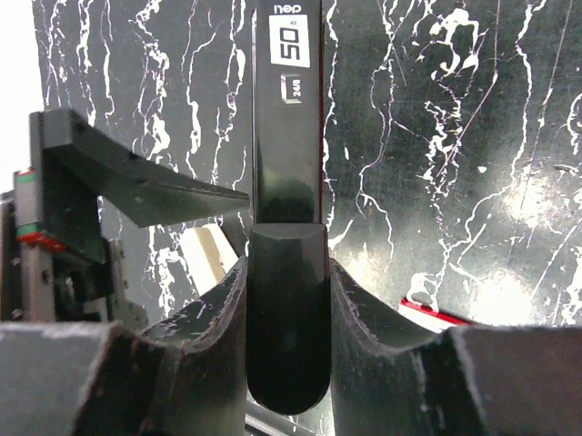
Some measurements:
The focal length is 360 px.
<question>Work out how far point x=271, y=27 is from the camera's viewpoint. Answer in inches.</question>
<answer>roughly 5.4 in</answer>
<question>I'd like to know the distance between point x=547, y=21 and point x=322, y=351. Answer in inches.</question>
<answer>roughly 9.5 in</answer>
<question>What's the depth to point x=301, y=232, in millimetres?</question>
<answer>roughly 123 mm</answer>
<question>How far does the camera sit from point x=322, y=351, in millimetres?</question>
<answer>roughly 123 mm</answer>
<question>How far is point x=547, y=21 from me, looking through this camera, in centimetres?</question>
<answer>roughly 21.7 cm</answer>
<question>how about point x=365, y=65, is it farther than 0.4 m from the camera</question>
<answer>no</answer>
